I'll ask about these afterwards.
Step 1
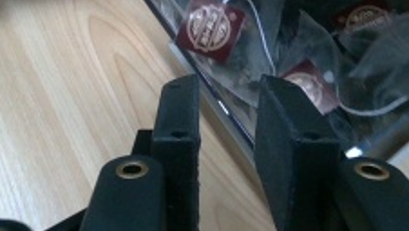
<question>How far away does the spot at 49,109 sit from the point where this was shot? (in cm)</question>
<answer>20.9 cm.</answer>
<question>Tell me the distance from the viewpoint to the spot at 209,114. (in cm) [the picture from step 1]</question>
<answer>21.6 cm.</answer>
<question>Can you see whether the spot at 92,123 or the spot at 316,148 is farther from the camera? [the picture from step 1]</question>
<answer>The spot at 92,123.</answer>
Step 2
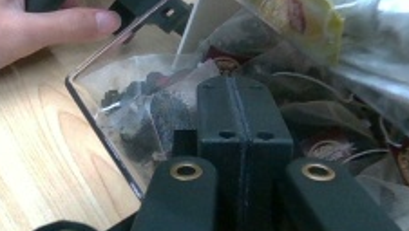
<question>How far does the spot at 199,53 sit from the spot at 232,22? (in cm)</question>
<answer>2.0 cm.</answer>
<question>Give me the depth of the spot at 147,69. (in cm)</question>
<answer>17.2 cm.</answer>
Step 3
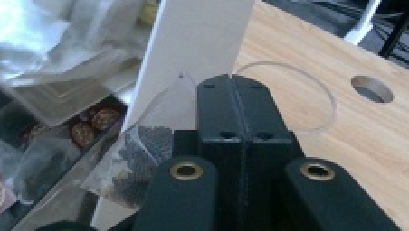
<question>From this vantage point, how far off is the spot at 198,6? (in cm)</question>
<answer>17.0 cm.</answer>
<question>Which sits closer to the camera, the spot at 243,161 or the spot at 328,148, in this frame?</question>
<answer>The spot at 243,161.</answer>
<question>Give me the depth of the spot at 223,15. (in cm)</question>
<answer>19.6 cm.</answer>
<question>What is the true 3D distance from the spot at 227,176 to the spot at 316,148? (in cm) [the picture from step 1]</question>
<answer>12.4 cm.</answer>
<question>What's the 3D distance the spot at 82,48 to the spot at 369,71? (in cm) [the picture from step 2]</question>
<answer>23.6 cm.</answer>
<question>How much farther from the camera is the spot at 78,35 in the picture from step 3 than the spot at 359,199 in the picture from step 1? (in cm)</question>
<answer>7.4 cm.</answer>
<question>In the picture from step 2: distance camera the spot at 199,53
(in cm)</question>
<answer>17.7 cm.</answer>
